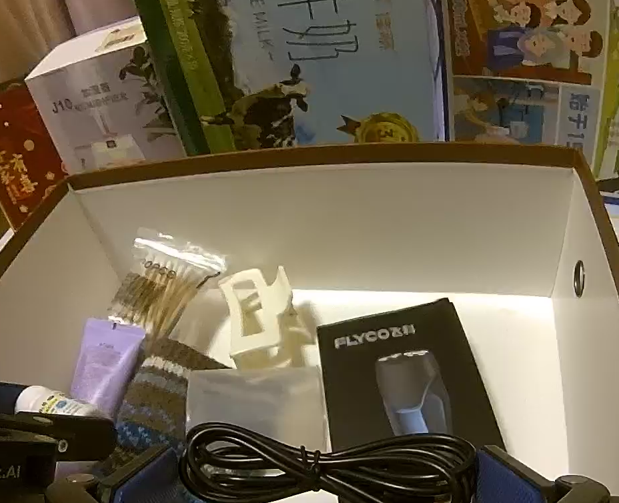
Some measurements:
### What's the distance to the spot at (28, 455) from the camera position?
12.1 cm.

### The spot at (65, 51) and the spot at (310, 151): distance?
27.7 cm.

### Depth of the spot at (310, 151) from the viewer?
28.1 cm.

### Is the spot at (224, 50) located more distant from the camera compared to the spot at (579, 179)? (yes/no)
Yes.

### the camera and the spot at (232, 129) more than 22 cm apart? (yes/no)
Yes.

